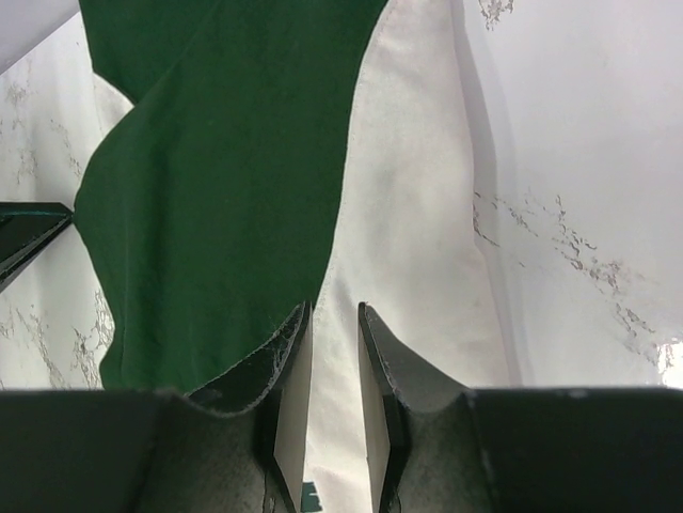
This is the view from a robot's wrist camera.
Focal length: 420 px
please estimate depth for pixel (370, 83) 16.7 centimeters
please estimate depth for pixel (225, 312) 23.3 centimeters
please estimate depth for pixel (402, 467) 6.4 centimeters
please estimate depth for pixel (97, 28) 27.7 centimeters
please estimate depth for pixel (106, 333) 31.2 centimeters
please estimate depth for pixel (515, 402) 3.4 centimeters
